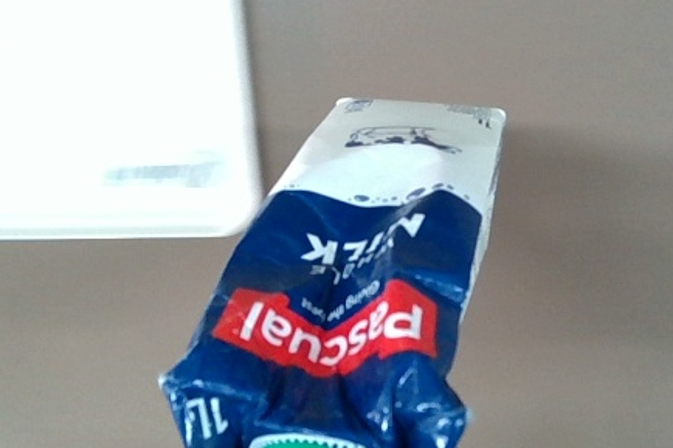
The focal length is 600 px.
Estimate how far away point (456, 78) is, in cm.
40.5
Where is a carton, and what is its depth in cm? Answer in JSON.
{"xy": [351, 377], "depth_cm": 12.7}
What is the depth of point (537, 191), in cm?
42.7
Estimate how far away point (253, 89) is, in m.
0.42
